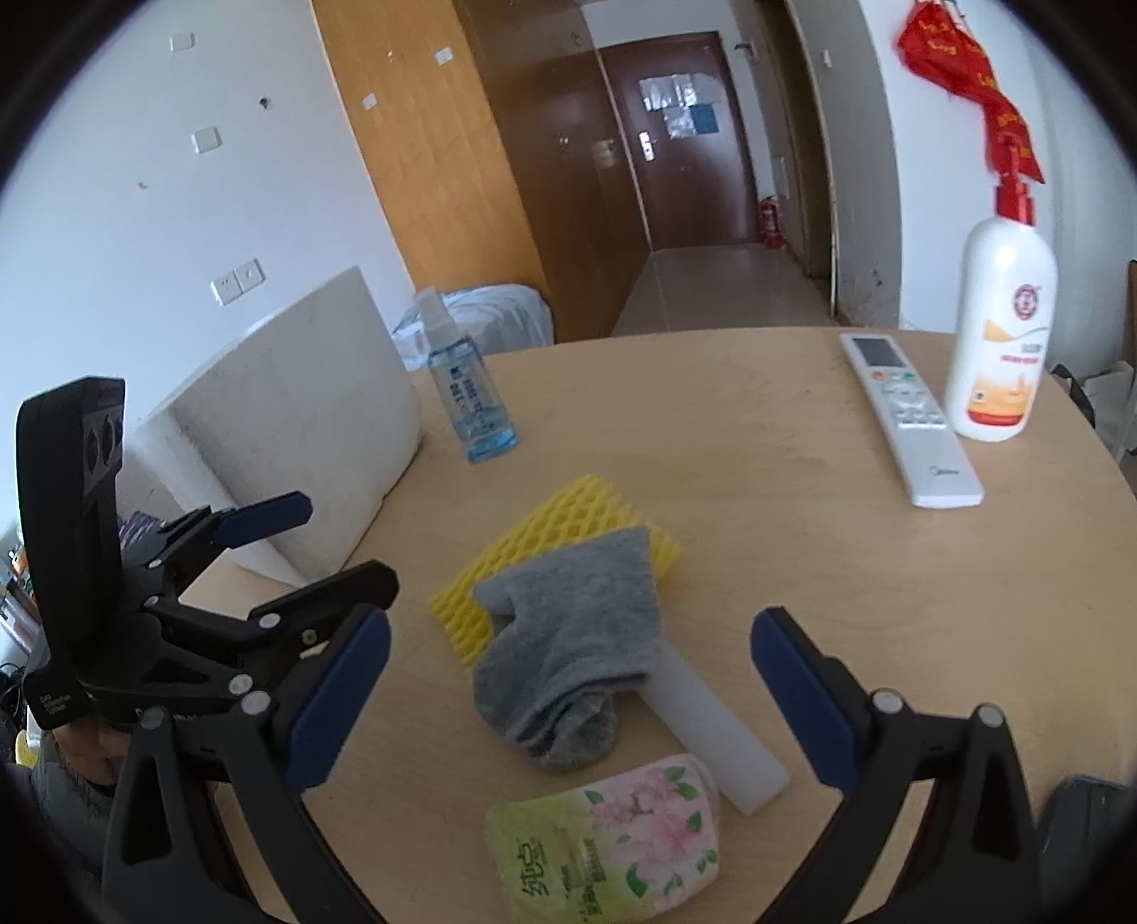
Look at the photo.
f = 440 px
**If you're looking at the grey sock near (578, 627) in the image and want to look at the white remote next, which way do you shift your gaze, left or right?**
Right

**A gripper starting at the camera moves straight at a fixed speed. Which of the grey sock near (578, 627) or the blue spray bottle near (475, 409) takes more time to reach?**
The blue spray bottle

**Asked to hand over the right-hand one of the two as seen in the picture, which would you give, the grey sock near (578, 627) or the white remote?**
The white remote

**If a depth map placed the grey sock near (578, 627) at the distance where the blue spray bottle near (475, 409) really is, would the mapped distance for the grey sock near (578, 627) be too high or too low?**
Too high

